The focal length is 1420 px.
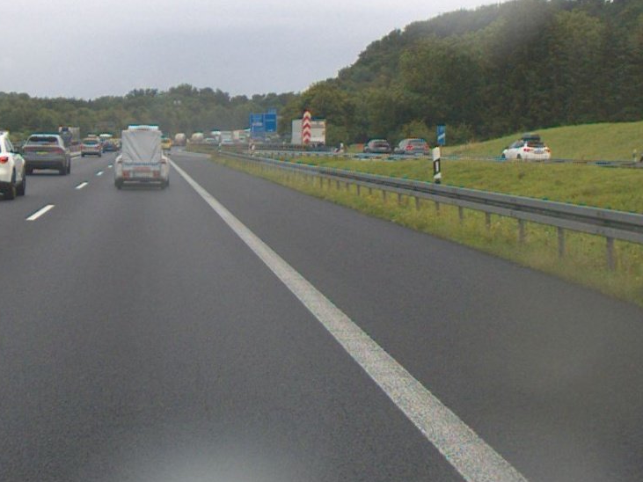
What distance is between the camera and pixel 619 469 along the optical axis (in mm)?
6964

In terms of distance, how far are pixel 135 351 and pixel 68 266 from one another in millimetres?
7167

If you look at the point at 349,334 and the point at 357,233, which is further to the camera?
the point at 357,233

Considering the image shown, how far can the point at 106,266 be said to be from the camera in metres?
17.2

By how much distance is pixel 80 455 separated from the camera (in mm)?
6945

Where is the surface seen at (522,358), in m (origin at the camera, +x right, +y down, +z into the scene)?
(1.43, 0.79, 10.40)

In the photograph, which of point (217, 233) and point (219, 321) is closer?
point (219, 321)

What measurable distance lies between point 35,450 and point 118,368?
264 centimetres

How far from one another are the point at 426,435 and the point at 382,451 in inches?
16.2

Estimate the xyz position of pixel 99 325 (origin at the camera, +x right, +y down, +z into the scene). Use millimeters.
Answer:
(-1839, 674, 11763)

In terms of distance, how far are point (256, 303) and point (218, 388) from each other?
464 cm

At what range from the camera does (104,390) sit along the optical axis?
345 inches

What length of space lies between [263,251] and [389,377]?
10502mm

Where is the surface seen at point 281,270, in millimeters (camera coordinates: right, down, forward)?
(-484, 336, 16916)

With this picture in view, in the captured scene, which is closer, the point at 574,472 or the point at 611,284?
the point at 574,472

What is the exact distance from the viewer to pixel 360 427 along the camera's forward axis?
25.8ft

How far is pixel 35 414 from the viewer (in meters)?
7.95

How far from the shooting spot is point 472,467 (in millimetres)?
6865

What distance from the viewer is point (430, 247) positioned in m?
20.9

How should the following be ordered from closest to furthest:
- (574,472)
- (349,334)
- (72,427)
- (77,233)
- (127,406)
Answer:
(574,472), (72,427), (127,406), (349,334), (77,233)

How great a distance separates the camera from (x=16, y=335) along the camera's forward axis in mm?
11068

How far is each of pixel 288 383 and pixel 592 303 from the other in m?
5.58

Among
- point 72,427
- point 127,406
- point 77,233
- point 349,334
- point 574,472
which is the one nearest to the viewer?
point 574,472
